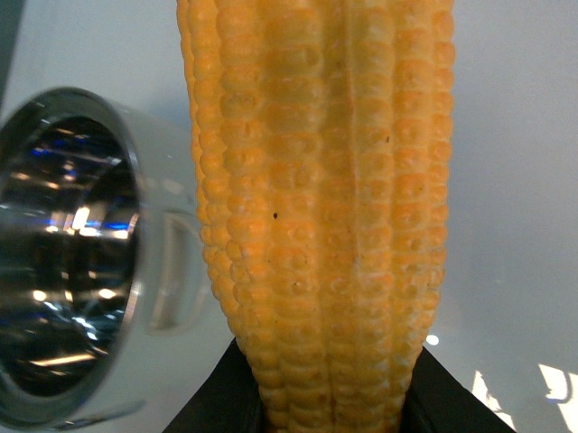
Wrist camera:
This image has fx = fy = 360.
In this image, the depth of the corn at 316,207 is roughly 59 millimeters.
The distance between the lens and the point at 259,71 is 59 millimeters.
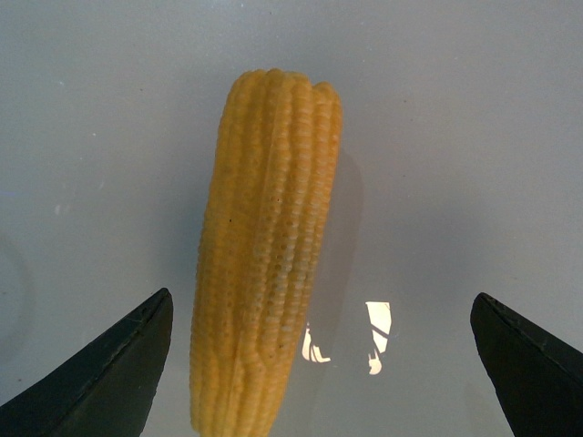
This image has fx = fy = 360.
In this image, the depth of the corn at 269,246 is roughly 132 millimeters.
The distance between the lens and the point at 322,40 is 184 millimeters.
